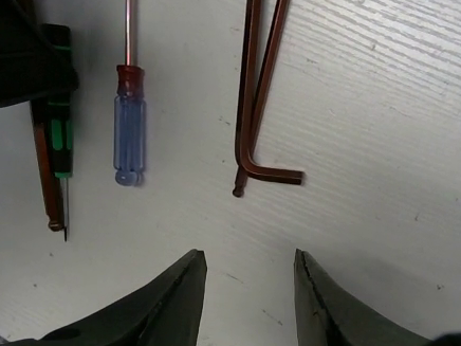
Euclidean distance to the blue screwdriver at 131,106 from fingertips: 15 centimeters
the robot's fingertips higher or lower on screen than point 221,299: higher
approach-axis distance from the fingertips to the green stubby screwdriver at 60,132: 13 centimeters
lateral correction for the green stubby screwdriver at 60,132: left
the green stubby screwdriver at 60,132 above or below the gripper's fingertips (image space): above
